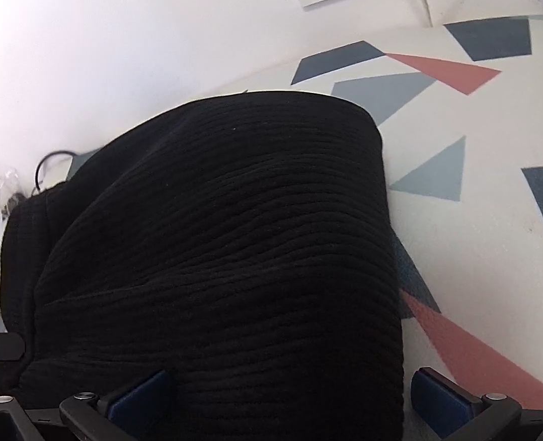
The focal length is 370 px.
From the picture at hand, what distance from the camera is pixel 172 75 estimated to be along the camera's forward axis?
0.508 meters

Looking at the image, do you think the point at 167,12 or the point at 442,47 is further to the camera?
the point at 167,12

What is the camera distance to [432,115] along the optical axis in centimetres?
26.2

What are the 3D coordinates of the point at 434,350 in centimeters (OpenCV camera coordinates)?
(7.3, 5.6, 14.8)

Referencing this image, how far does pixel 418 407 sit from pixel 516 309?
0.074 m

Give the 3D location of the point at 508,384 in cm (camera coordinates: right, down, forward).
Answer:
(9.8, 6.4, 12.1)

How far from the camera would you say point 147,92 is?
533mm

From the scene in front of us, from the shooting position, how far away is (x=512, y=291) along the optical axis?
14.8 cm

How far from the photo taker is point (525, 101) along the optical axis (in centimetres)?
22.8

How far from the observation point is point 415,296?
17.1cm

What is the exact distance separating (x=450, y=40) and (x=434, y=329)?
325 mm

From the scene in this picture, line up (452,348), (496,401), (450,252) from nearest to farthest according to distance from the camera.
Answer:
(496,401) < (452,348) < (450,252)

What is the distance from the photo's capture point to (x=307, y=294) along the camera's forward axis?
11.1cm

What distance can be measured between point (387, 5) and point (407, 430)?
439 mm

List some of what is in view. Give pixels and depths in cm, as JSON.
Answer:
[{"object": "white wall", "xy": [107, 9], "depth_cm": 43.3}]

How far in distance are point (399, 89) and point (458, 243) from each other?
18.0cm

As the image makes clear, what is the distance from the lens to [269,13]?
0.422 m
